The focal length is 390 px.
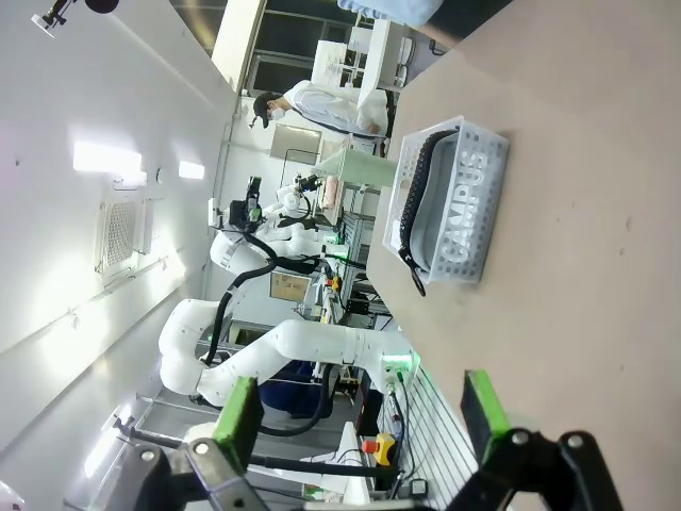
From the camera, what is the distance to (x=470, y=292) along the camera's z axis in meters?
0.506

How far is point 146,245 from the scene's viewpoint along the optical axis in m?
3.182

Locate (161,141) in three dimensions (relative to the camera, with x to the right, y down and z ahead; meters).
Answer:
(-1.720, -1.168, 3.284)

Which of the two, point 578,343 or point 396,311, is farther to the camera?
point 396,311

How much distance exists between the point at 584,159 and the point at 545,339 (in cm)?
17.5

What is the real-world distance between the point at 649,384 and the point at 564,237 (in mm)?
168

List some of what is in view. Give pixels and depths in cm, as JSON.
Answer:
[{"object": "basket", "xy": [500, 160], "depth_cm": 45.0}]

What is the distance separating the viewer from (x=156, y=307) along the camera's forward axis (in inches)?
152.05

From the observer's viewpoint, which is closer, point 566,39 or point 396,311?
point 566,39

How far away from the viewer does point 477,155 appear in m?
0.444

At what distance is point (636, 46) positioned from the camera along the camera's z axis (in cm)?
22.0

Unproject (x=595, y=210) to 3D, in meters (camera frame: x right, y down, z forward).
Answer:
(0.222, -0.046, 0.284)

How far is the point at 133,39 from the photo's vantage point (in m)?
2.265

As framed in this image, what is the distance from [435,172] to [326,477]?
1.013m

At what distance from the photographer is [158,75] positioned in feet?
9.374

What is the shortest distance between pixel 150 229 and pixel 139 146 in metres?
0.756

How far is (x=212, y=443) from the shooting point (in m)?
0.096

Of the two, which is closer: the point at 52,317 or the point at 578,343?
the point at 578,343
